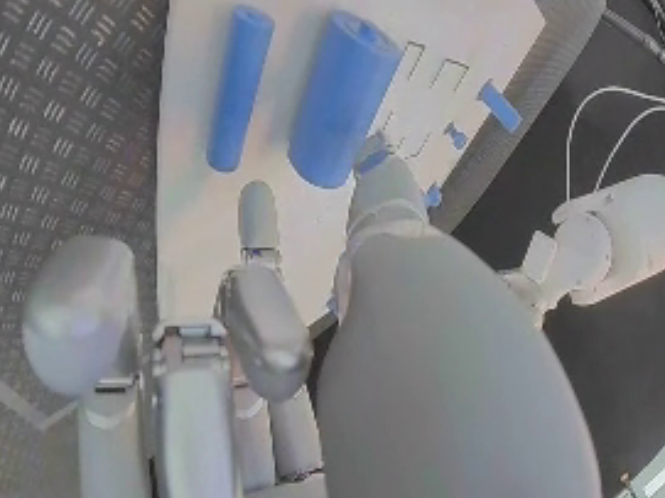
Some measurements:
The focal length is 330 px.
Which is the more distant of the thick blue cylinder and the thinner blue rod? the thick blue cylinder
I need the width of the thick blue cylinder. roughly 1.3 inches
